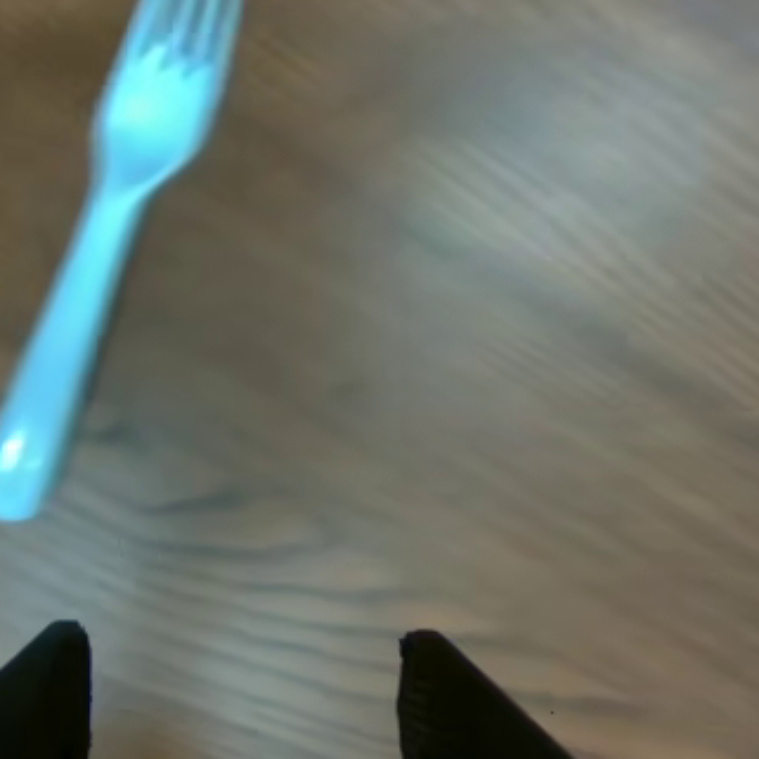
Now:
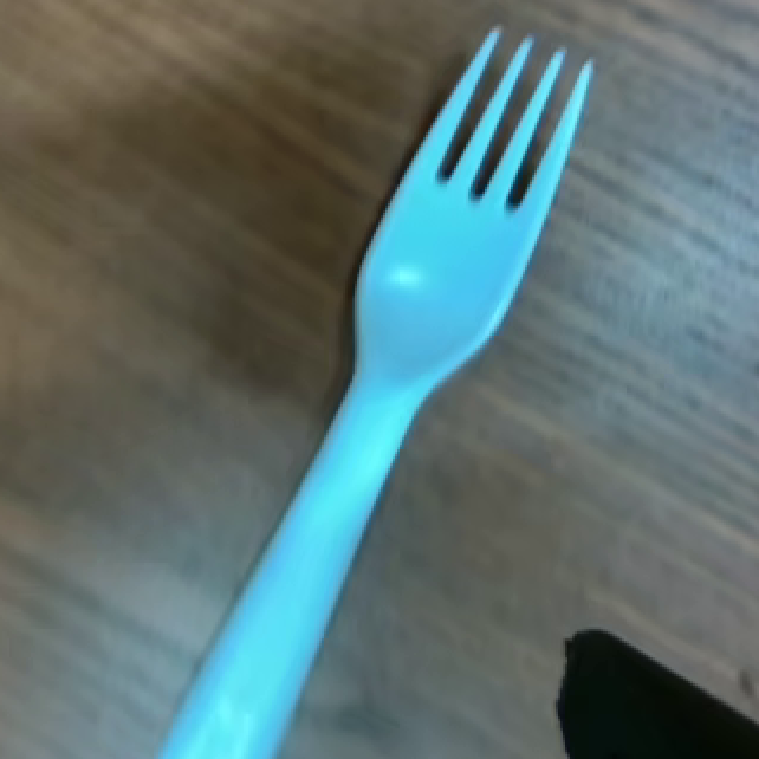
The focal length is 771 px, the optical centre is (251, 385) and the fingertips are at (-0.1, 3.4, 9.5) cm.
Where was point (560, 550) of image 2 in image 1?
[242, 306]
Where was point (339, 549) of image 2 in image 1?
[94, 306]
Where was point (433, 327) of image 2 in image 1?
[149, 149]
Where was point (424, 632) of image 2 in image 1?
[158, 369]
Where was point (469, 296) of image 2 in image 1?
[173, 127]
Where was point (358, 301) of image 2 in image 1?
[96, 134]
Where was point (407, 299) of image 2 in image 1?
[131, 132]
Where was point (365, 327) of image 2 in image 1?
[103, 152]
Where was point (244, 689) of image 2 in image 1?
[33, 409]
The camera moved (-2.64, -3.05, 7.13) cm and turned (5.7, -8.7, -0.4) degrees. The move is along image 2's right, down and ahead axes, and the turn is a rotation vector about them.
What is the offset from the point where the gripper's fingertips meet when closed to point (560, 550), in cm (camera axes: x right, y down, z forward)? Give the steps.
In image 1: (242, 306)
Lens distortion: small
With the camera's turn undone = (242, 306) rotated by (-5.7, 8.7, 0.4) degrees = (360, 383)
Disparity in x = 360 − 560 = -200 px
Pixels from centre = 360 − 251 = 109 px
Depth = (focal length × move right − pixels from centre × move ahead) ÷ disparity = (771 × (-2.64) − 109 × 7.13) ÷ (-200) = (-2035.44 − 777.17) ÷ (-200) = -2812.61 ÷ (-200) = 14.1 cm
Right of the camera = (x − centre x) × depth ÷ focal length = (560 − 251) × 14.1 ÷ 771 = 5.7 cm
Down from the camera = (y − centre y) × depth ÷ focal length = (550 − 385) × 14.1 ÷ 771 = 3.0 cm
Offset = (right, down, depth) − fingertips = (5.7, 3.0, 14.1) − (-0.1, 3.4, 9.5) = (5.8, -0.4, 4.6) cm
If I closed now, would that point be between the fingertips? no
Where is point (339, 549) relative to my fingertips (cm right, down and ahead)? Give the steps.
In image 1: (94, 306)
Lens distortion: small
With the camera's turn undone = (94, 306) rotated by (-5.7, 8.7, 0.4) degrees = (214, 383)
Disparity in y = 383 − 549 = -166 px
Pixels from centre = 383 − 385 = -2 px
Depth = (focal length × move down − pixels from centre × move ahead) ÷ disparity = (771 × (-3.05) − (-2) × 7.13) ÷ (-166) = (-2351.55 − (-14.26)) ÷ (-166) = -2337.29 ÷ (-166) = 14.1 cm
Right of the camera = (x − centre x) × depth ÷ focal length = (339 − 251) × 14.1 ÷ 771 = 1.6 cm
Down from the camera = (y − centre y) × depth ÷ focal length = (549 − 385) × 14.1 ÷ 771 = 3.0 cm
Offset = (right, down, depth) − fingertips = (1.6, 3.0, 14.1) − (-0.1, 3.4, 9.5) = (1.7, -0.4, 4.6) cm
If I closed now, would that point be between the fingertips? no
